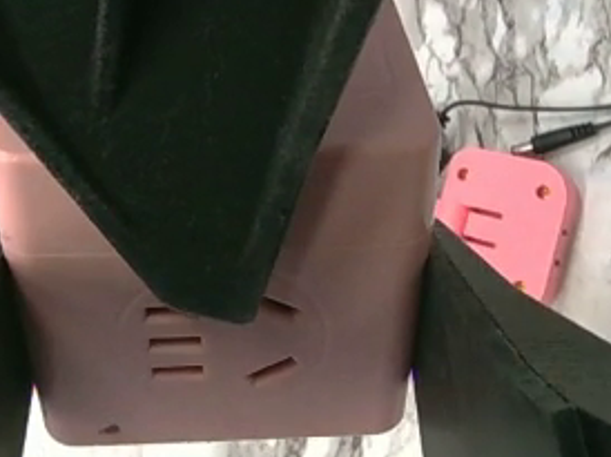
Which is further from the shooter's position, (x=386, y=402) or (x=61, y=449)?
(x=61, y=449)

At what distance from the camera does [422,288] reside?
12.7 cm

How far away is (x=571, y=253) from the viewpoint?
0.368 meters

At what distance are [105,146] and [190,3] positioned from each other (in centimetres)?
1.9

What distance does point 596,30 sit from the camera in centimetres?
37.1

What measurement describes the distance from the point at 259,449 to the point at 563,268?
0.610 ft

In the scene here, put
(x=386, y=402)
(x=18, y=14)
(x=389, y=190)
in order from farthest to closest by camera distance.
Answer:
(x=386, y=402)
(x=389, y=190)
(x=18, y=14)

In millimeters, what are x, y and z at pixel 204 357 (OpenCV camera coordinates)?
(-15, 19, 132)

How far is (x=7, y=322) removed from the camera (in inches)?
4.77

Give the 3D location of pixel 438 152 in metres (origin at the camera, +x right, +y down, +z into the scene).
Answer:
(0.017, -0.010, 0.115)

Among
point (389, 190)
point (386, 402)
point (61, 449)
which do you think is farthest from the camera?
point (61, 449)

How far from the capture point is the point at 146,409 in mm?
139

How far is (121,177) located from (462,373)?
0.046 m

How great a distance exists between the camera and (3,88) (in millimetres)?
89

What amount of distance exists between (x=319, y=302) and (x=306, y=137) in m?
0.039

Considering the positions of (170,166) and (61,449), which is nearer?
(170,166)

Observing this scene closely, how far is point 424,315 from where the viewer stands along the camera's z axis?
12.9cm

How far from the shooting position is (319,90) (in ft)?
0.290

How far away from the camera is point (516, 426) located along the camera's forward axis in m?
0.084

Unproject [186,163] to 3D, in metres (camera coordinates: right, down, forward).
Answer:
(-0.013, -0.007, 0.096)

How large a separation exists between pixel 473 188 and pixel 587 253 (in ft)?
0.172

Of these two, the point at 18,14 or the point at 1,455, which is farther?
the point at 1,455

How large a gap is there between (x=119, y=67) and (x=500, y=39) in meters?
0.337
